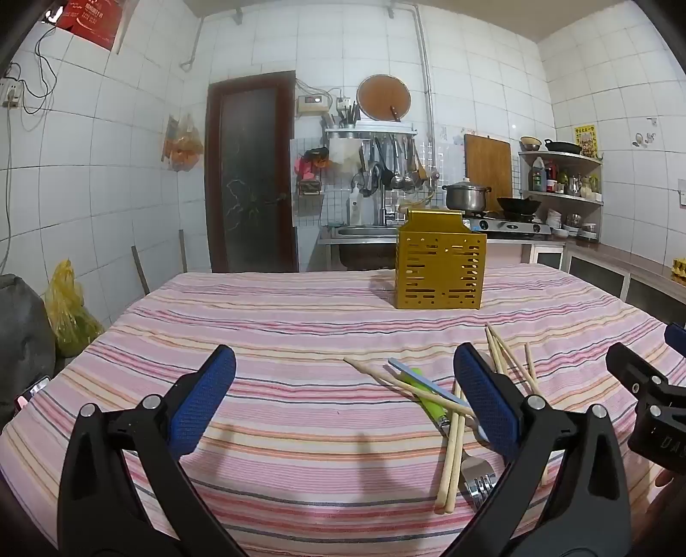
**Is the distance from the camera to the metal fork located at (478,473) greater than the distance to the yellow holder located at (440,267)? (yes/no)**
No

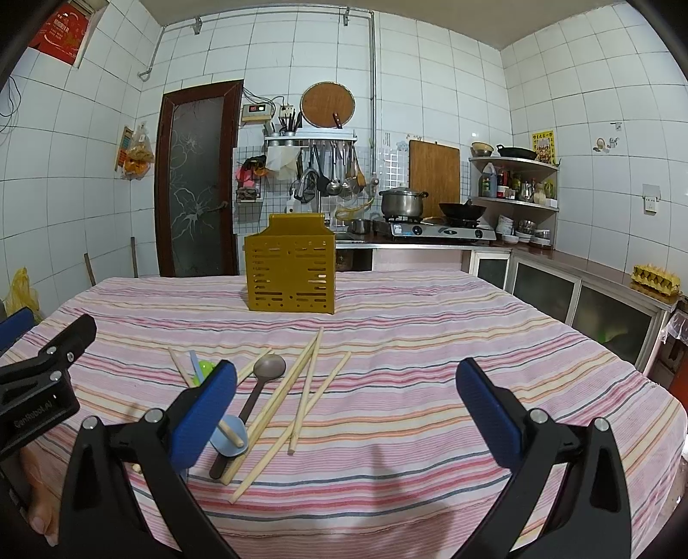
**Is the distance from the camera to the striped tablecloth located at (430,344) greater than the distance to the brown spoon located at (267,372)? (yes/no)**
Yes

